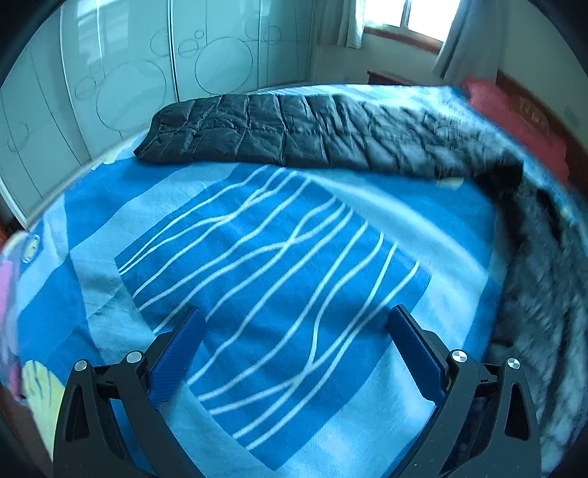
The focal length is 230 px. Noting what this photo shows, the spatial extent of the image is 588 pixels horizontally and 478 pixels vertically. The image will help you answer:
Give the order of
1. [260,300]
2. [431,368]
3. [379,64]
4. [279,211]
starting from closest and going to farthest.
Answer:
[431,368] < [260,300] < [279,211] < [379,64]

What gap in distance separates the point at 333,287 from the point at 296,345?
3.7cm

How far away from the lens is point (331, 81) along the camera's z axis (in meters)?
1.780

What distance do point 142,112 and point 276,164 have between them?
166.0 centimetres

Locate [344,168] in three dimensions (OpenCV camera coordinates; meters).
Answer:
(0.042, -0.068, 0.185)

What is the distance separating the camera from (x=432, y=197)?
17.2 cm

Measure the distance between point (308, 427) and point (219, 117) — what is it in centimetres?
26.7

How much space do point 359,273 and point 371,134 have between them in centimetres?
16.2

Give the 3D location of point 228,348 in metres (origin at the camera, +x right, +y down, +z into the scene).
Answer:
(-0.034, 0.051, 0.101)

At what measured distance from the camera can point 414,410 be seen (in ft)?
0.257

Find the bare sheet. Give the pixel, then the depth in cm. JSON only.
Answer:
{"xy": [276, 257], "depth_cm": 13.0}

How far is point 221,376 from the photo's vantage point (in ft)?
0.301

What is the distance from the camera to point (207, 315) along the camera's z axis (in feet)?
0.357

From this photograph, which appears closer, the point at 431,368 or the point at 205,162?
the point at 431,368

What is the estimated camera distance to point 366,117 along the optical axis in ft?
0.755

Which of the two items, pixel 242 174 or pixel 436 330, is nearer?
pixel 436 330

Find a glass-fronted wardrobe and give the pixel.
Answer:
[129, 74]

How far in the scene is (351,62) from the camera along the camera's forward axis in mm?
1510

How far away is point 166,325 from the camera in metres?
0.103
